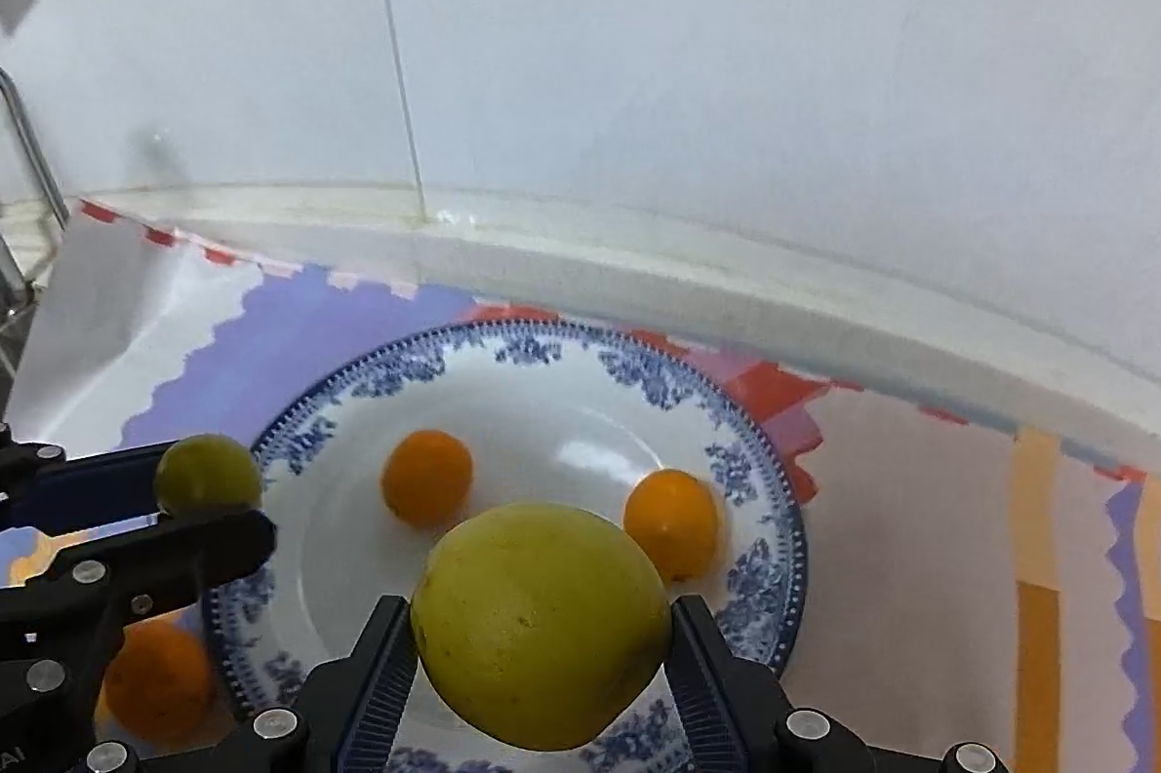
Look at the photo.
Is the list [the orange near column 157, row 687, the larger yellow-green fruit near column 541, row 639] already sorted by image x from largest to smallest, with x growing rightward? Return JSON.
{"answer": "no"}
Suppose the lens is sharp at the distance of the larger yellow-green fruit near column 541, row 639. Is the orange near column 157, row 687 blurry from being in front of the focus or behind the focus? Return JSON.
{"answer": "behind the focus"}
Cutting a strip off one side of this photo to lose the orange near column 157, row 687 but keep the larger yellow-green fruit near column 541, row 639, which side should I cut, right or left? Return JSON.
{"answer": "left"}
